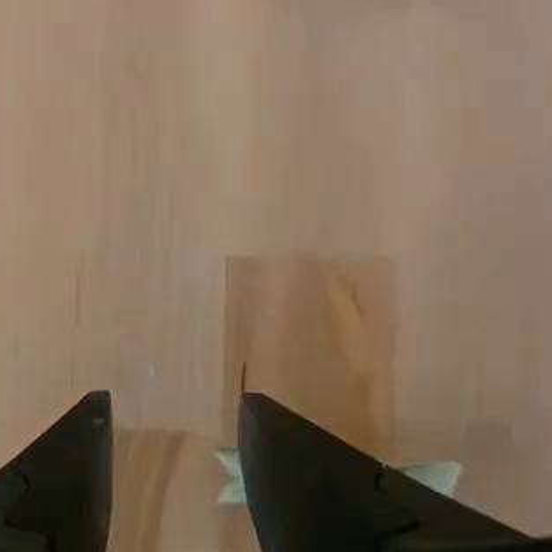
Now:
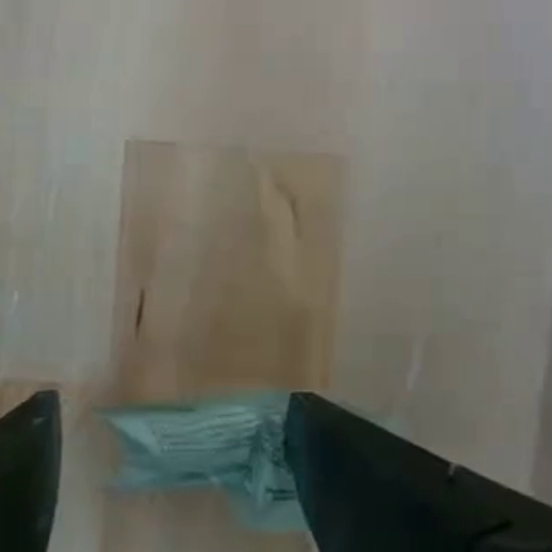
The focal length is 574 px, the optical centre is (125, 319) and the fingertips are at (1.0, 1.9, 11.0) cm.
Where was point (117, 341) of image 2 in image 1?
[227, 401]
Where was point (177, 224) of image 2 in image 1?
[266, 314]
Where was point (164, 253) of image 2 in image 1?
[258, 336]
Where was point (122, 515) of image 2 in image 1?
[232, 531]
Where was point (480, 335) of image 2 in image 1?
[520, 390]
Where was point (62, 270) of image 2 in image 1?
[185, 351]
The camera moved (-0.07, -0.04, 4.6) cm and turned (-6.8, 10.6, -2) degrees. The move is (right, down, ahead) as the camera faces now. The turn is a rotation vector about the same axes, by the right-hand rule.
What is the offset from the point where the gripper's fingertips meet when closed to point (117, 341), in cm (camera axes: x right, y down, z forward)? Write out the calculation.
Match in image 1: (227, 401)
Lens distortion: small
Corrected for the turn = (227, 401) rotated by (6.8, -10.6, 2) degrees = (118, 333)
Shift in y = 333 - 341 = -8 px, too small to triangulate
Depth by eye ~ 11.4 cm
Right of the camera = (x - centre x) * depth / focal length = (117 - 125) * 11.4 / 574 = -0.2 cm
Down from the camera = (y - centre y) * depth / focal length = (341 - 319) * 11.4 / 574 = 0.4 cm
From the fingertips = (right, down, depth) - fingertips = (-0.2, 0.4, 11.4) - (1.0, 1.9, 11.0) = (-1.2, -1.5, 0.4) cm
Is that point where the fingertips would close? maybe
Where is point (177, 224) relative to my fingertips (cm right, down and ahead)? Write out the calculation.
Match in image 1: (266, 314)
Lens distortion: small
Corrected for the turn = (266, 314) rotated by (6.8, -10.6, 2) degrees = (159, 249)
Shift in y = 249 - 224 = 25 px
Pixels from centre = 249 - 319 = -70 px
Depth = (focal length * move down - pixels from centre * move ahead) / shift = (574 * (-0.04) - (-70) * 4.6) / 25 = (-22.96 - (-322)) / 25 = 299.04 / 25 = 12.0 cm
Right of the camera = (x - centre x) * depth / focal length = (177 - 125) * 12.0 / 574 = 1.1 cm
Down from the camera = (y - centre y) * depth / focal length = (224 - 319) * 12.0 / 574 = -2.0 cm
From the fingertips = (right, down, depth) - fingertips = (1.1, -2.0, 12.0) - (1.0, 1.9, 11.0) = (0.1, -3.9, 1.0) cm
Is that point where the fingertips would close? no
